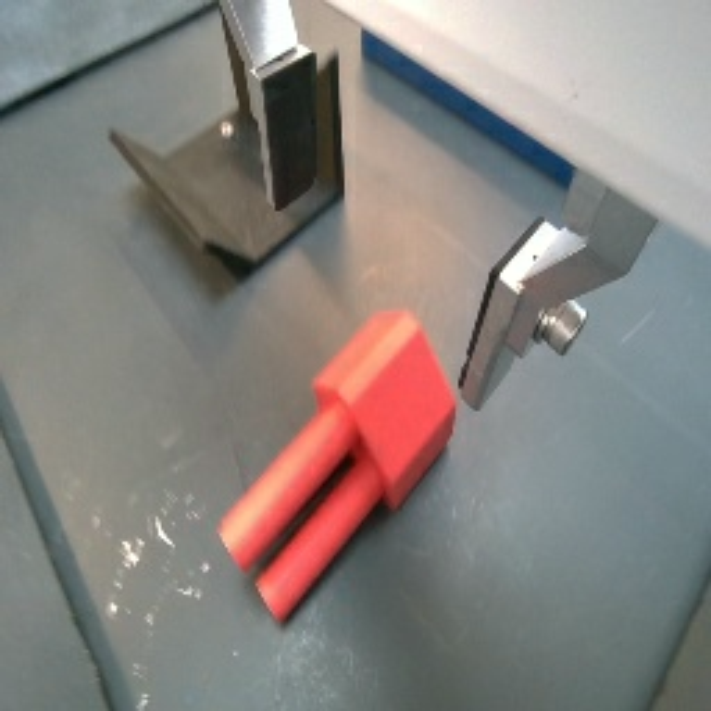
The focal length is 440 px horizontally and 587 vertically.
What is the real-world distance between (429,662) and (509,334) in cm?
11.3

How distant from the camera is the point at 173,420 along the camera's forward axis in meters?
0.229

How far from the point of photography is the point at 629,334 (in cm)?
24.0

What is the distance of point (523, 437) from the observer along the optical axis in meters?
0.215

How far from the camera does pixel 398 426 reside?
0.179 metres

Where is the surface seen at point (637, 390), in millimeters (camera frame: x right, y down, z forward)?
(151, 12, 224)

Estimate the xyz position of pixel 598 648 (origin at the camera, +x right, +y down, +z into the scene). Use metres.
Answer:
(0.100, 0.087, 0.172)

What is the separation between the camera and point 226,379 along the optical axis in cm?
23.9

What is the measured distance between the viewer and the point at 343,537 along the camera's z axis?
0.601ft

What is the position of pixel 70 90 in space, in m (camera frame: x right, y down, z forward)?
(-0.251, -0.183, 0.392)

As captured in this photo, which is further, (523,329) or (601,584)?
(601,584)

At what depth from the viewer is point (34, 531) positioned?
0.193 metres

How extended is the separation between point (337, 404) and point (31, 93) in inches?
15.42

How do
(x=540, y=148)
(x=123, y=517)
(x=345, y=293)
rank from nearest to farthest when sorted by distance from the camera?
(x=123, y=517) → (x=345, y=293) → (x=540, y=148)

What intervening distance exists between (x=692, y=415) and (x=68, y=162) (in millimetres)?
435

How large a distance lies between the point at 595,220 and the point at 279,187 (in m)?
0.102

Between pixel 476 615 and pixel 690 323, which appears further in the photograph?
pixel 690 323

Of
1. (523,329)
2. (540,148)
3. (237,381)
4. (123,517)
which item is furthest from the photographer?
(540,148)

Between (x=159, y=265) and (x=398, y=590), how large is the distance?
8.31 inches

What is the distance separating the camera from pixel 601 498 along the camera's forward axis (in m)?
0.199

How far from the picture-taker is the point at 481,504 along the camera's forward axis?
0.201m

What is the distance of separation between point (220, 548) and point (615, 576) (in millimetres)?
172

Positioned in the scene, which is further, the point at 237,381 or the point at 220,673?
the point at 237,381
